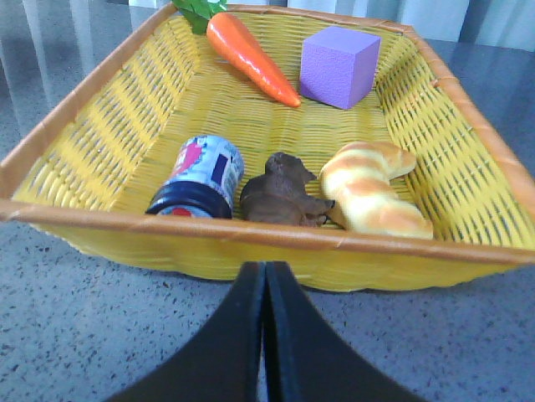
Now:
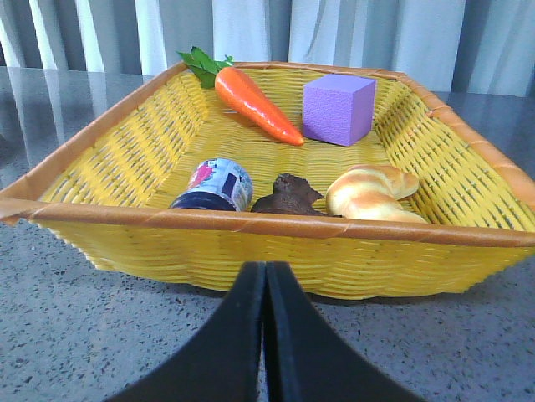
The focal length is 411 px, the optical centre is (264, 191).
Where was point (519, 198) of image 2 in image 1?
[518, 200]
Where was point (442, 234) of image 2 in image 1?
[438, 251]
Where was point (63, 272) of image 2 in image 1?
[47, 249]
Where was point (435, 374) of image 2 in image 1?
[416, 370]
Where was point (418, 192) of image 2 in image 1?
[414, 170]
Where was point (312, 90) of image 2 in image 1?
[312, 47]
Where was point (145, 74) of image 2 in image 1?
[131, 4]
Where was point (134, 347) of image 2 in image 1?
[120, 334]
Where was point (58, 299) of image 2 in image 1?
[42, 279]
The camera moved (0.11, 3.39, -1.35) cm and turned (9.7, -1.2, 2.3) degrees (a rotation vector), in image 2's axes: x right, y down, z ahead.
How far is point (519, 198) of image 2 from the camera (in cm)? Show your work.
Same point in image 1: (518, 200)
Lens distortion: small
With the camera's turn undone = (518, 200) rotated by (-9.7, 1.2, -2.3) degrees = (536, 260)
Shift in y = 260 - 198 = 62 px
Pixels from centre = 260 - 191 = 69 px
Depth = (focal length * move down - pixels from centre * move ahead) / shift = (411 * 3.39 - 69 * (-1.35)) / 62 = (1393.29 - (-93.15)) / 62 = 1486.44 / 62 = 24.0 cm
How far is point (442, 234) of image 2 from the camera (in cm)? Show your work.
Same point in image 1: (438, 251)
Lens distortion: small
With the camera's turn undone = (438, 251) rotated by (-9.7, 1.2, -2.3) degrees = (459, 318)
Shift in y = 318 - 234 = 84 px
Pixels from centre = 318 - 191 = 127 px
Depth = (focal length * move down - pixels from centre * move ahead) / shift = (411 * 3.39 - 127 * (-1.35)) / 84 = (1393.29 - (-171.45)) / 84 = 1564.74 / 84 = 18.6 cm
